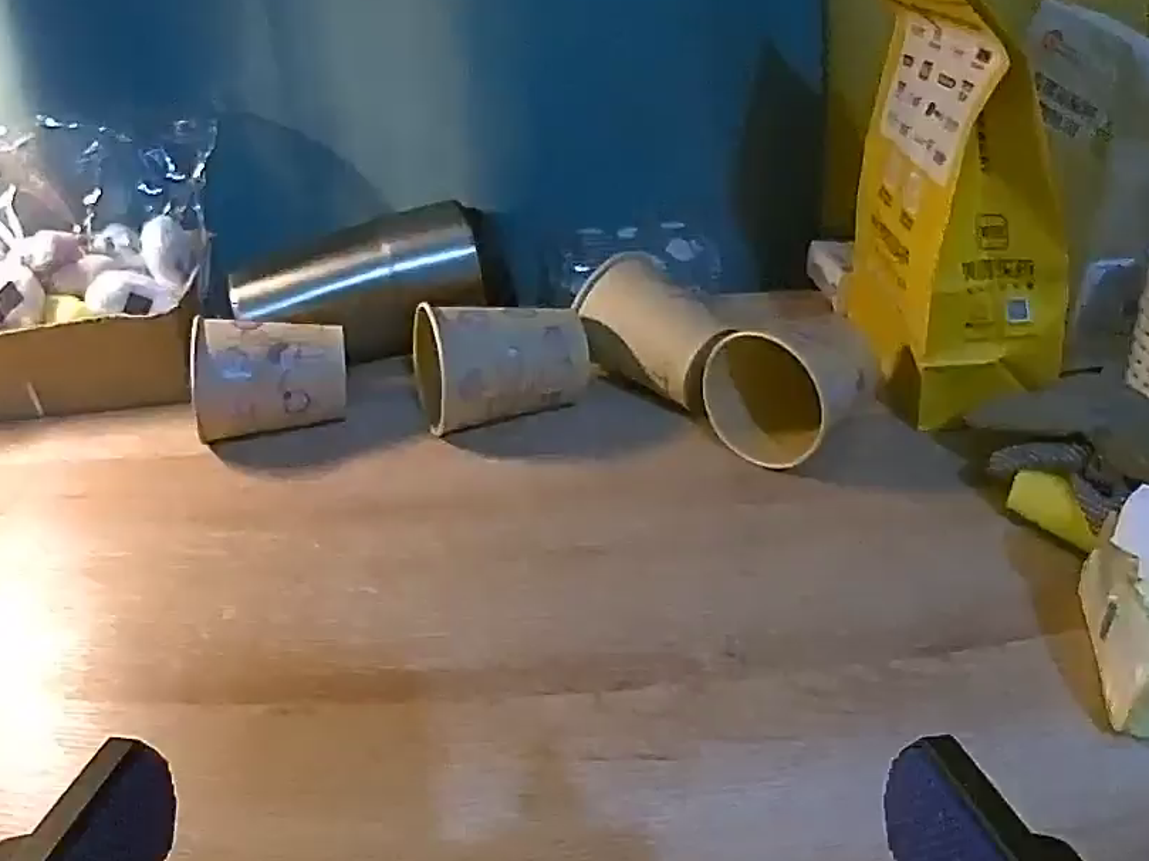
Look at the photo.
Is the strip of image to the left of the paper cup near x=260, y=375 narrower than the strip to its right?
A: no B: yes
B
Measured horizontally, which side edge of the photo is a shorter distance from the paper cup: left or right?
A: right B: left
B
